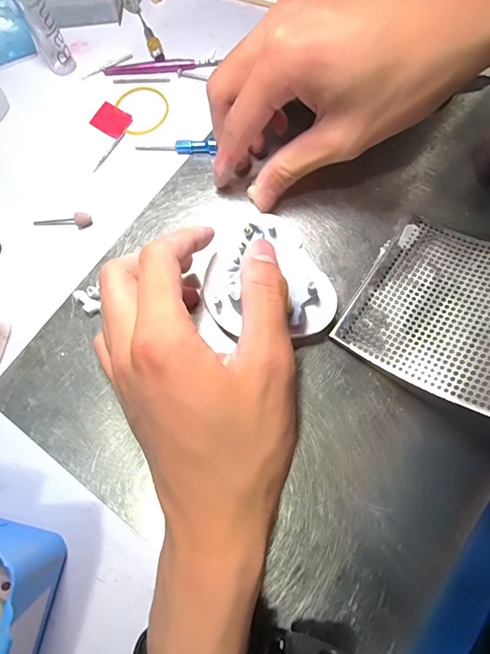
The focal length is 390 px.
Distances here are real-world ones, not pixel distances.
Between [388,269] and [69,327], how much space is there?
19.9 cm

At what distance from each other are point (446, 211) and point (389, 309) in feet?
0.27

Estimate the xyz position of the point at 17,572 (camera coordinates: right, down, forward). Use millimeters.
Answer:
(-90, 97, 154)

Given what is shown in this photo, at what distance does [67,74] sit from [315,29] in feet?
0.73

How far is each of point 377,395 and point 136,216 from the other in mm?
190

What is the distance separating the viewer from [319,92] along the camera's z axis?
0.586 feet

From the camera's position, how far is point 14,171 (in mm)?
277

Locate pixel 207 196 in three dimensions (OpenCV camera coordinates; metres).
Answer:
(-0.025, -0.088, 0.256)

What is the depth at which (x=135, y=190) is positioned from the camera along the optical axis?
26.3cm

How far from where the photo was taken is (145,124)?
0.28 metres

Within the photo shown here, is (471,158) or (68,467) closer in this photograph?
(68,467)

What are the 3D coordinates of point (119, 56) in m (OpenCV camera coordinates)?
(-0.097, -0.211, 0.293)

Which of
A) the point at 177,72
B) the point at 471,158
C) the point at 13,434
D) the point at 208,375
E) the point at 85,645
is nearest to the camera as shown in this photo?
the point at 208,375

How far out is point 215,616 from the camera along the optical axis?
149 millimetres

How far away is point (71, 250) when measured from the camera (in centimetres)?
25.5

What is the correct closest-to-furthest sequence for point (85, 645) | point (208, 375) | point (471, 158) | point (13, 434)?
point (208, 375)
point (85, 645)
point (13, 434)
point (471, 158)

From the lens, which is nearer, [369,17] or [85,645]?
[369,17]

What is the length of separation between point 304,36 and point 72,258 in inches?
7.25

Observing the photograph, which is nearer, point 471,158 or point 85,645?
point 85,645

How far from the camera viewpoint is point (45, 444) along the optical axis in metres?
0.22

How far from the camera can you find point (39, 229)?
0.26 m

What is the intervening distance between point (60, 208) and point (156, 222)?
0.227 ft

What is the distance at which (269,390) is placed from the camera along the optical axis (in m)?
0.16
